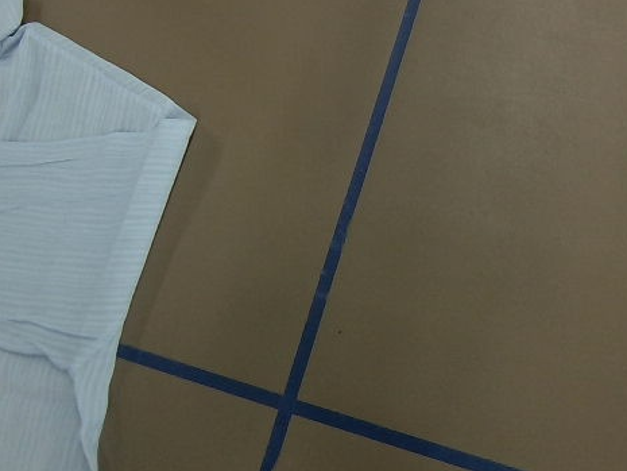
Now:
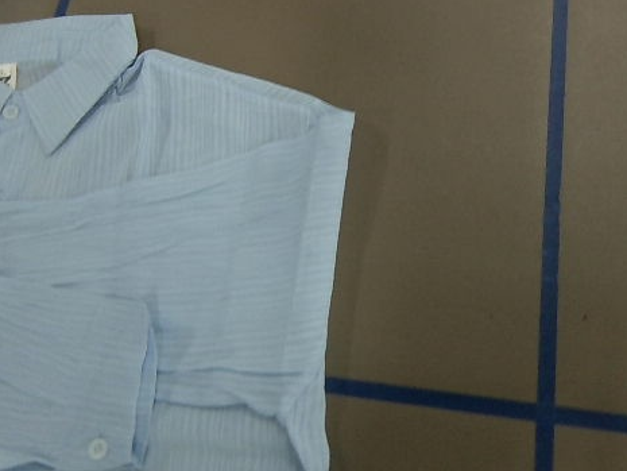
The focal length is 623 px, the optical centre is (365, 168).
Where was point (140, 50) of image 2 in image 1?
[24, 21]
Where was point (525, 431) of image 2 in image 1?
[267, 415]
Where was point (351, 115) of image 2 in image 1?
[191, 122]
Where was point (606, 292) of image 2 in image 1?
[362, 314]
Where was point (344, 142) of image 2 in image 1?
[179, 146]
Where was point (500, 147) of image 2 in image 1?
[312, 175]
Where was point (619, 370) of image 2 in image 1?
[355, 380]
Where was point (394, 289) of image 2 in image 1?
[193, 281]
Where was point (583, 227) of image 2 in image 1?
[360, 257]
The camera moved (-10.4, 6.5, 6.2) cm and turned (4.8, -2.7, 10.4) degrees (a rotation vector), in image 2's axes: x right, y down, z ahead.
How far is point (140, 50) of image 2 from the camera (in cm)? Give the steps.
Match in image 1: (24, 21)
Lens distortion: small
Corrected for the turn = (24, 21) rotated by (-4.8, 2.7, -10.4) degrees = (49, 136)
Parallax in x = 49 - 140 = -91 px
Pixels from centre = 49 - 365 = -316 px
Depth = (focal length * move right - pixels from centre * move ahead) / parallax = (623 * (-10.4) - (-316) * 6.2) / (-91) = (-6479.2 - (-1959.2)) / (-91) = -4520 / (-91) = 49.7 cm
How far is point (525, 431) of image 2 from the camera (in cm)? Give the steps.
Match in image 1: (267, 415)
Lens distortion: small
Corrected for the turn = (267, 415) rotated by (-4.8, 2.7, -10.4) degrees = (346, 488)
Parallax in x = 346 - 525 = -179 px
Pixels from centre = 346 - 365 = -19 px
Depth = (focal length * move right - pixels from centre * move ahead) / parallax = (623 * (-10.4) - (-19) * 6.2) / (-179) = (-6479.2 - (-117.8)) / (-179) = -6361.4 / (-179) = 35.5 cm
